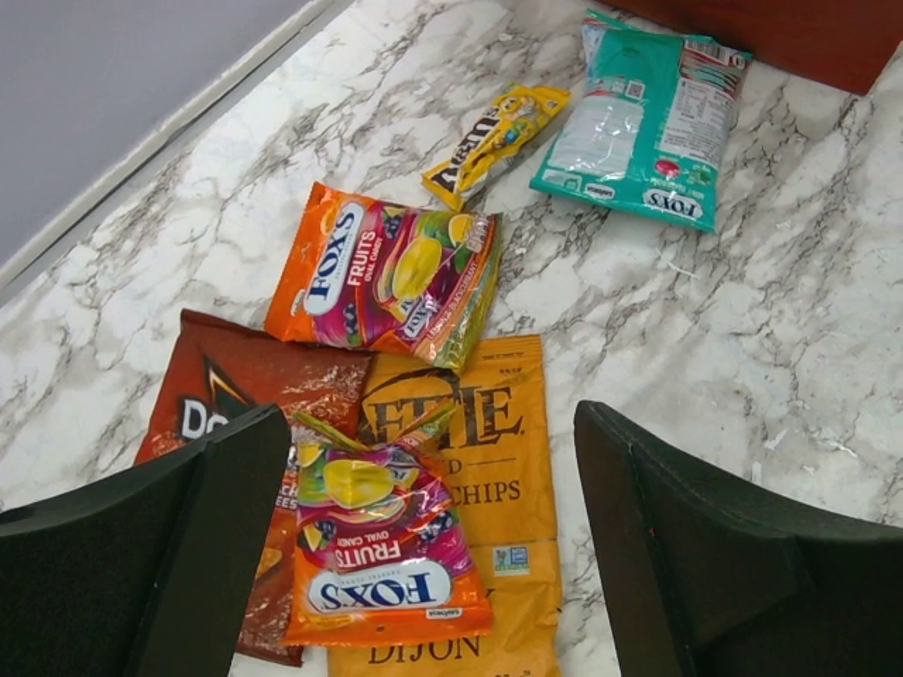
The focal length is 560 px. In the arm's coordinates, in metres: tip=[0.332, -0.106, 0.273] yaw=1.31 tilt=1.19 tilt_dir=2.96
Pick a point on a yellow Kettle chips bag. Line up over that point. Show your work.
Yellow Kettle chips bag: at (497, 454)
Where the gripper would land: (510, 478)
Error right in the picture ≈ -0.009 m
Error up in the picture ≈ 0.016 m
Picture right, in the arm's axes = (cos(yaw), sin(yaw)) = (cos(1.31), sin(1.31)) = (0.258, 0.966)
Picture up, in the arm's axes = (-sin(yaw), cos(yaw)) = (-0.966, 0.258)
Move = error right × picture right + error up × picture up = -0.009 × (0.258, 0.966) + 0.016 × (-0.966, 0.258) = (-0.018, -0.005) m
Target = tip + move = (0.332, -0.106) + (-0.018, -0.005) = (0.314, -0.111) m
Length of the move = √((-0.018)² + (-0.005)²) = 0.019 m
Already lined up (within 0.02 m)? 0.019 < 0.02, so yes
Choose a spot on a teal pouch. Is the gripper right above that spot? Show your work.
Teal pouch: at (638, 148)
Where the gripper would land: (510, 478)
Error right in the picture ≈ 0.104 m
Error up in the picture ≈ 0.231 m
Picture right, in the arm's axes = (cos(yaw), sin(yaw)) = (cos(1.31), sin(1.31)) = (0.258, 0.966)
Picture up, in the arm's axes = (-sin(yaw), cos(yaw)) = (-0.966, 0.258)
Move = error right × picture right + error up × picture up = 0.104 × (0.258, 0.966) + 0.231 × (-0.966, 0.258) = (-0.196, 0.160) m
Target = tip + move = (0.332, -0.106) + (-0.196, 0.160) = (0.136, 0.054) m
Length of the move = √((-0.196)² + 0.160²) = 0.253 m
Lined up (within 0.02 m)? 0.253 ≥ 0.02, so no
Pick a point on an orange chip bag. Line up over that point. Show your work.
Orange chip bag: at (381, 275)
Where the gripper would land: (510, 478)
Error right in the picture ≈ -0.087 m
Error up in the picture ≈ 0.144 m
Picture right, in the arm's axes = (cos(yaw), sin(yaw)) = (cos(1.31), sin(1.31)) = (0.258, 0.966)
Picture up, in the arm's axes = (-sin(yaw), cos(yaw)) = (-0.966, 0.258)
Move = error right × picture right + error up × picture up = -0.087 × (0.258, 0.966) + 0.144 × (-0.966, 0.258) = (-0.162, -0.047) m
Target = tip + move = (0.332, -0.106) + (-0.162, -0.047) = (0.170, -0.153) m
Length of the move = √((-0.162)² + (-0.047)²) = 0.169 m
Already lined up (within 0.02 m)? 0.169 ≥ 0.02, so no
